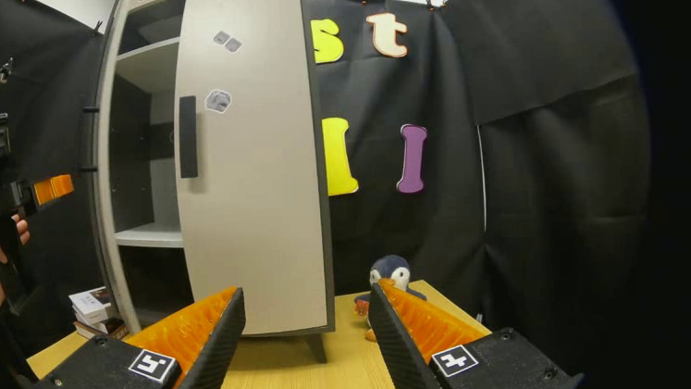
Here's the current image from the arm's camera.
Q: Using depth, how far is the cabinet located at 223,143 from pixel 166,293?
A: Approx. 53.3 cm
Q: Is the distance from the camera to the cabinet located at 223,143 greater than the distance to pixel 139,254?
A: No
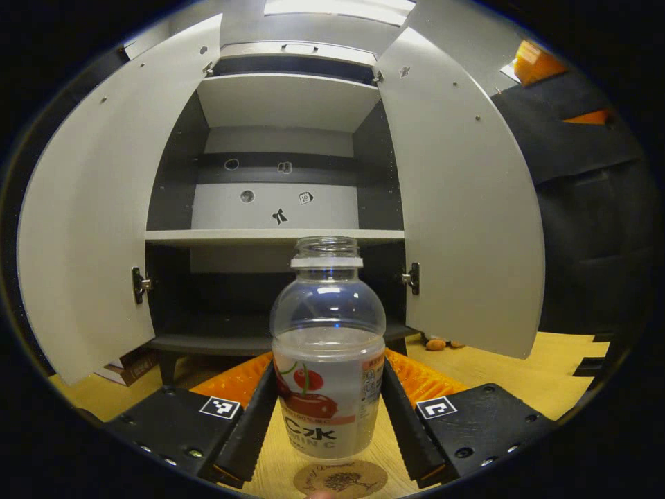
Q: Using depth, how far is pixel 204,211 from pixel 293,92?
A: Approx. 43.9 cm
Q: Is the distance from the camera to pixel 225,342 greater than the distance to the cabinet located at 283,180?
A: No
